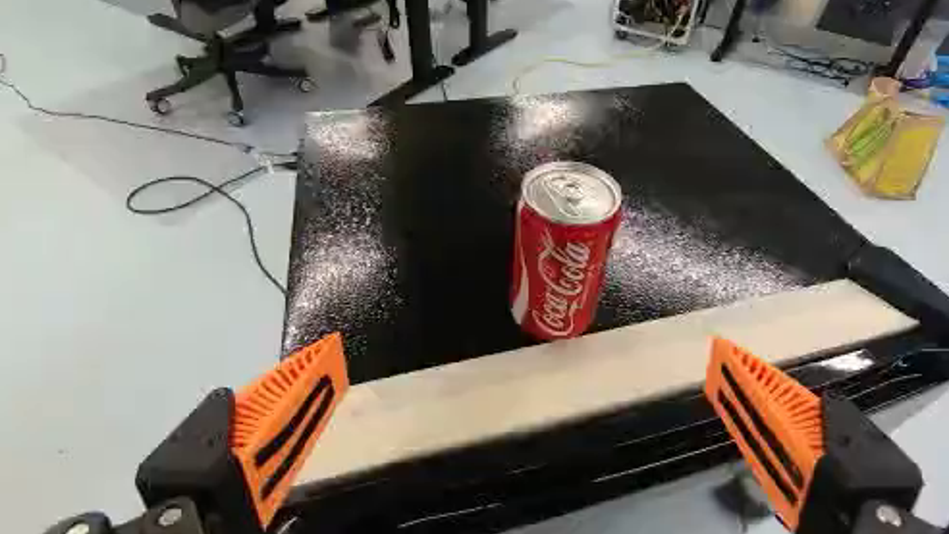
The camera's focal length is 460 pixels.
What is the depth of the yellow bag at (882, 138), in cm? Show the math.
Physical span ≈ 37.4 cm
Edges: (849, 119), (928, 165)
Span in pixels = √((928 − 849)² + (165 − 119)²) = 91 px
Distance = focal length × physical span ÷ span in pixels = 460 × 37.4 ÷ 91 = 189.1 cm
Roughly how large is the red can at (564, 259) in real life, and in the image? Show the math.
Physical span ≈ 11.2 cm
Edges: (557, 337), (573, 163)
Span in pixels = √((573 − 557)² + (337 − 163)²) = 175 px
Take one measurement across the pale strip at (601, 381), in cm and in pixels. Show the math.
Physical span ≈ 4.8 cm
Edges: (590, 336), (608, 409)
Span in pixels = √((608 − 590)² + (409 − 336)²) = 75 px
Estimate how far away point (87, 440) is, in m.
0.976
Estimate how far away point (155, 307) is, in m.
1.234
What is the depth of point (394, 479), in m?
0.242
